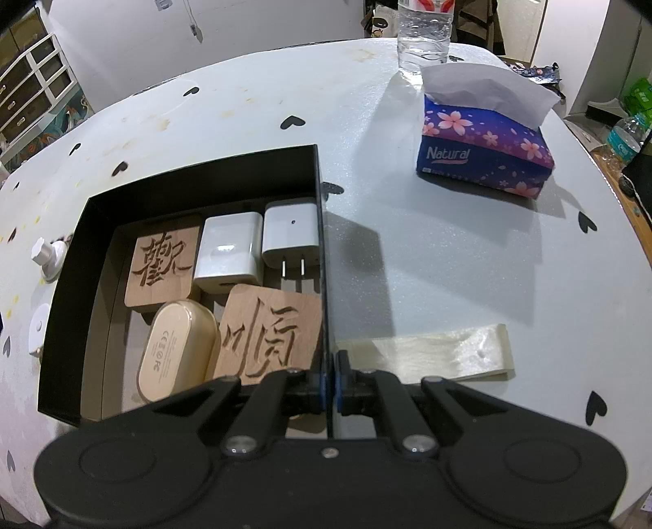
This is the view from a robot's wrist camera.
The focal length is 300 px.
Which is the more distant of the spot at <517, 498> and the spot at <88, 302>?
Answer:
That's the spot at <88, 302>.
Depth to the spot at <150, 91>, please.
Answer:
Estimated at 401 millimeters.
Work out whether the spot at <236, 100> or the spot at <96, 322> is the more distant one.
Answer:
I'd go with the spot at <236, 100>.
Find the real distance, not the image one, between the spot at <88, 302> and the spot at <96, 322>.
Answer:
18 millimeters
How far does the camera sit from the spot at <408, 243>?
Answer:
It's roughly 222 millimeters from the lens.
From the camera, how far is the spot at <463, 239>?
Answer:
Somewhere near 220 millimeters.
